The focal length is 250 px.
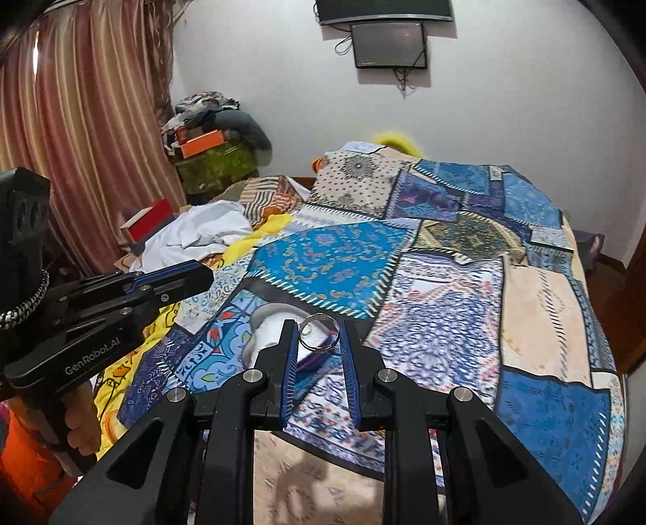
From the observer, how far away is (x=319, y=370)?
0.836ft

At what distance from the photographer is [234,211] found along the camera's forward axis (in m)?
1.00

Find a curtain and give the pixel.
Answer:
(81, 141)

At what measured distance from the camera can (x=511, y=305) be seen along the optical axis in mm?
241

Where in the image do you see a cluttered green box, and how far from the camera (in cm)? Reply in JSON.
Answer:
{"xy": [214, 166], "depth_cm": 140.1}

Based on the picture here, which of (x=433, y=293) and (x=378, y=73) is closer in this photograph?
(x=433, y=293)

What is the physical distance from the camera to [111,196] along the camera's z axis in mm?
1239

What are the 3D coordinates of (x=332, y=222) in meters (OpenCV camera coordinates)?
(0.043, -0.111, 0.615)

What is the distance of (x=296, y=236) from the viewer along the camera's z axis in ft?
1.41

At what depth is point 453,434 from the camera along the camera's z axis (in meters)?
0.05

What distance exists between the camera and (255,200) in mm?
1094

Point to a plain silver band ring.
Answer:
[318,338]

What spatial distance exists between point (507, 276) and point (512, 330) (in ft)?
0.28

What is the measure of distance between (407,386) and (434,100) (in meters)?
1.48

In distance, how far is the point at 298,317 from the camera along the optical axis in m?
0.30

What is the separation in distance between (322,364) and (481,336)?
0.18 metres

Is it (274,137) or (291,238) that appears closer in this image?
(291,238)

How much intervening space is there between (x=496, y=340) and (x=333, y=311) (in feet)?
0.69

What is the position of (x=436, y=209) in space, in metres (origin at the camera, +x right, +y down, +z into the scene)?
(0.326, -0.154, 0.601)

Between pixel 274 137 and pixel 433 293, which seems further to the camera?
pixel 274 137
